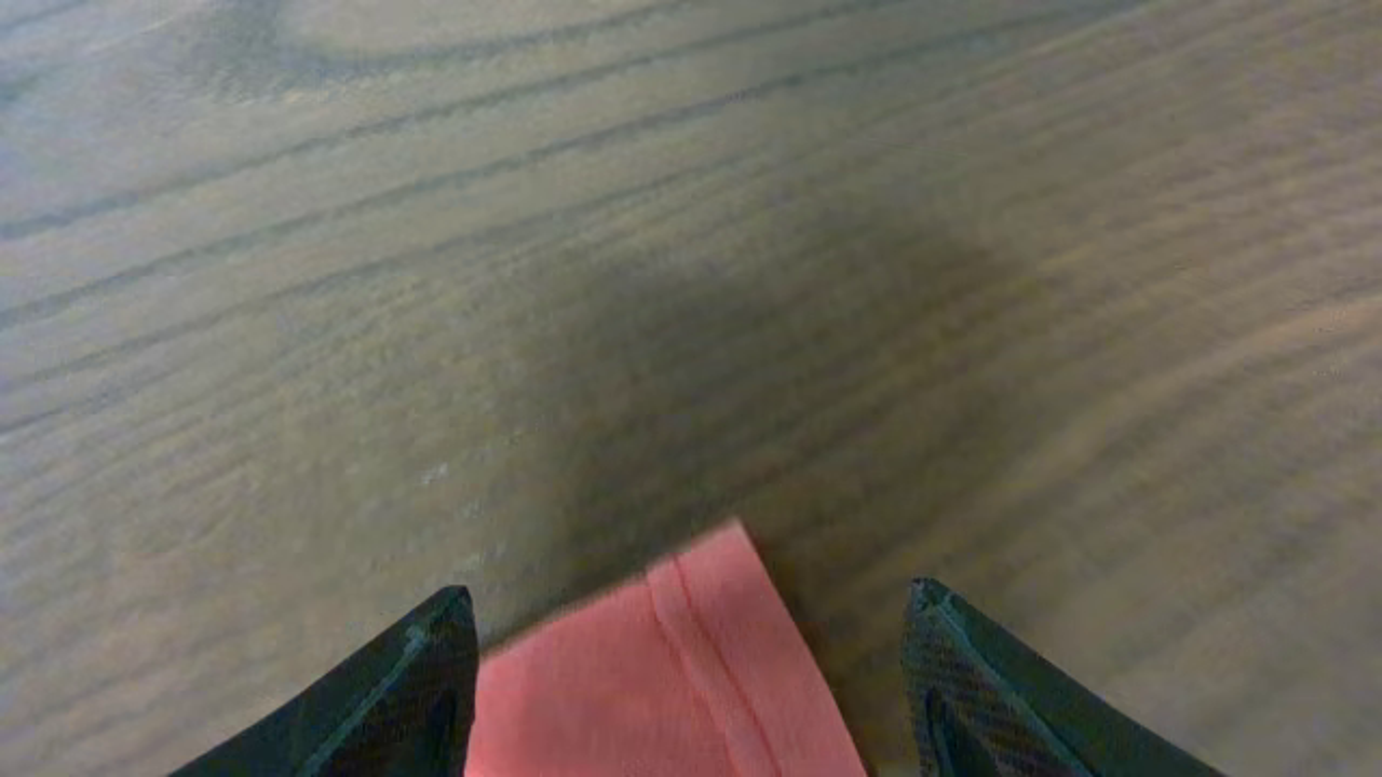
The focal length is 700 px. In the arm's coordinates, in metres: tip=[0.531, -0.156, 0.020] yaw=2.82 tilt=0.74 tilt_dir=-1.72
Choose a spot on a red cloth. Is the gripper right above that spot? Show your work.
Red cloth: pixel (664, 683)
Where the gripper would land: (704, 635)
Error right in the picture ≈ -0.006 m
Error up in the picture ≈ -0.007 m
Picture right, in the arm's axes = (cos(yaw), sin(yaw)) = (cos(2.82), sin(2.82)) = (-0.949, 0.316)
Picture up, in the arm's axes = (-sin(yaw), cos(yaw)) = (-0.316, -0.949)
Move = error right · picture right + error up · picture up = -0.006 · (-0.949, 0.316) + (-0.007) · (-0.316, -0.949) = (0.008, 0.005) m
Target = tip + move = (0.531, -0.156) + (0.008, 0.005) = (0.539, -0.151) m
Distance to move = √(0.008² + 0.005²) = 0.009 m
Lined up (within 0.02 m)? 0.009 < 0.02, so yes
